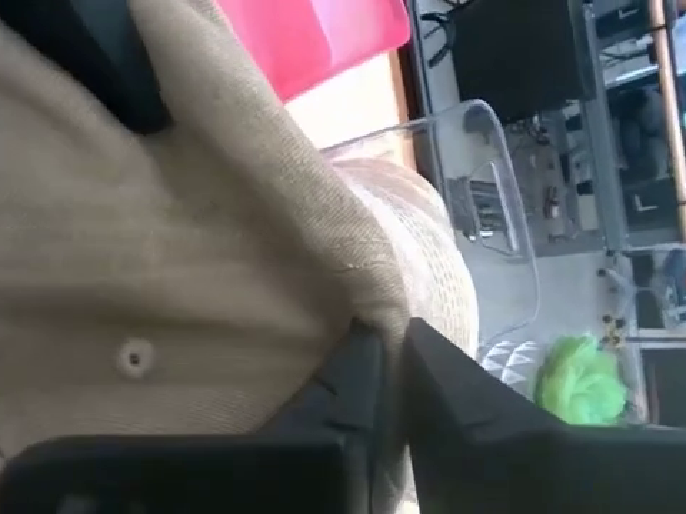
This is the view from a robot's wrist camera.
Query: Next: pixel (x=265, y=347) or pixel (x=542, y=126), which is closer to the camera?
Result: Pixel (x=265, y=347).
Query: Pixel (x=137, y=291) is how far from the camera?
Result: Roughly 102mm.
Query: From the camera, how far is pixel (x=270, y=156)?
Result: Roughly 97mm.
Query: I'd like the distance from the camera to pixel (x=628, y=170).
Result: Roughly 2197mm.
